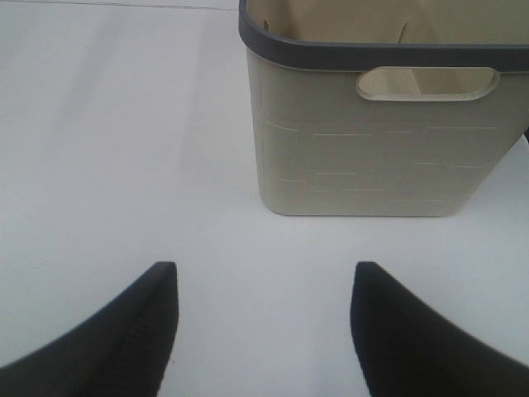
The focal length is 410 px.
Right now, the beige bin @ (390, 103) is 0.173 metres from the gripper tips.
